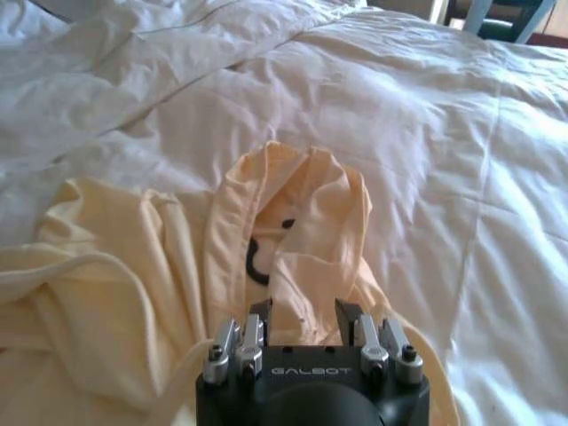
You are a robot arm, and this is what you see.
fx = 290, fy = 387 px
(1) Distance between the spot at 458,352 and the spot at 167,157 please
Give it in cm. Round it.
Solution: Approx. 50 centimeters.
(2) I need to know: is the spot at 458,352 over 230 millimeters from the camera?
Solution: Yes.
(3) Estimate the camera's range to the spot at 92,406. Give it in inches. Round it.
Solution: Approx. 10 inches.
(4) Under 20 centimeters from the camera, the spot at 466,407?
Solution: No.
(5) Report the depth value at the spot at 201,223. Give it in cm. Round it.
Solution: Approx. 41 centimeters.
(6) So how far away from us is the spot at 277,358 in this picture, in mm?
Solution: Approx. 137 millimeters.
